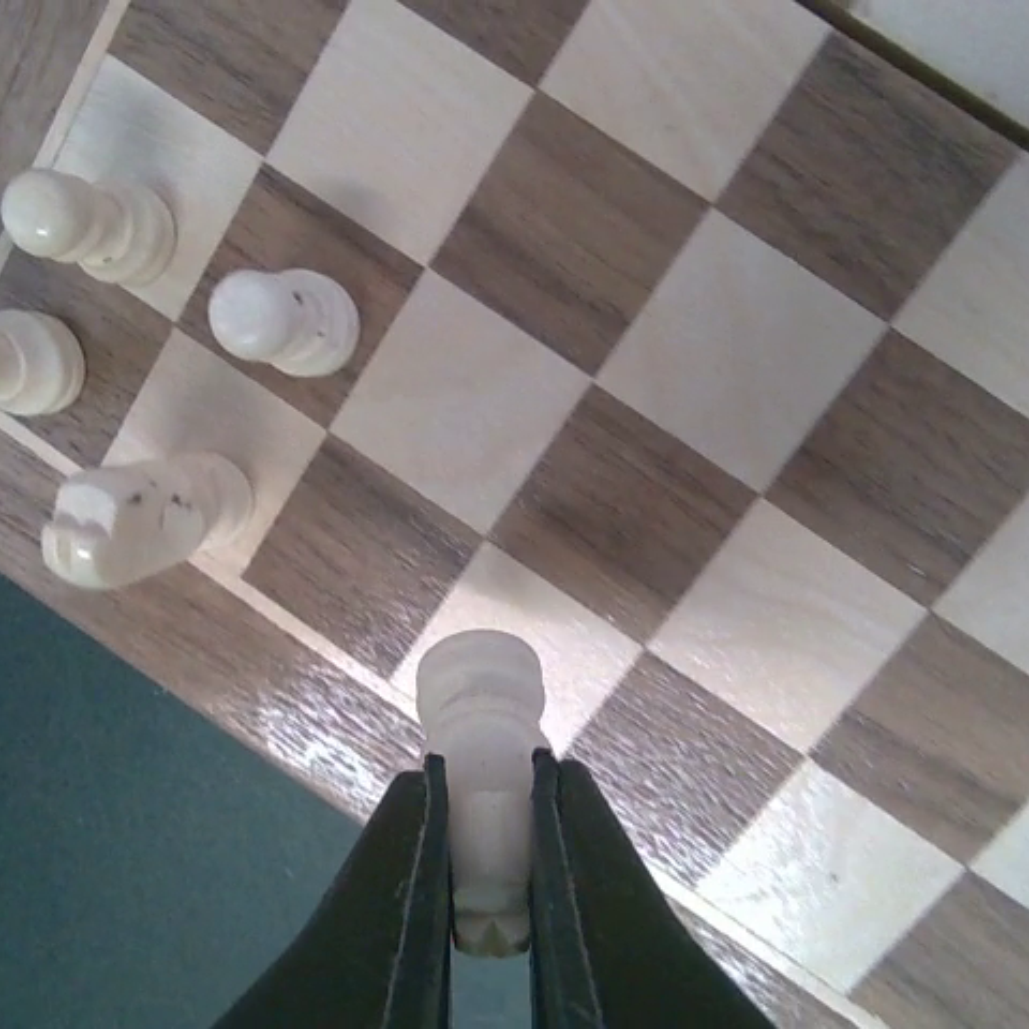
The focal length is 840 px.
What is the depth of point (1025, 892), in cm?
12.9
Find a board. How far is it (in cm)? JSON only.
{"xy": [744, 395], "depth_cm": 12.4}
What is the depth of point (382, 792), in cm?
14.5
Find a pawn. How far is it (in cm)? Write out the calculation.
Position in the image: (108, 226)
Edges: (81, 265), (94, 184)
Apparent span = sqrt((94 - 81)^2 + (265 - 184)^2) = 82 px
Physical span ≈ 1.1 cm
Depth = focal length * physical span / apparent span = 840 * 1.1 / 82 = 11.3 cm
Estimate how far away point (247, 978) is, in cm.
18.3
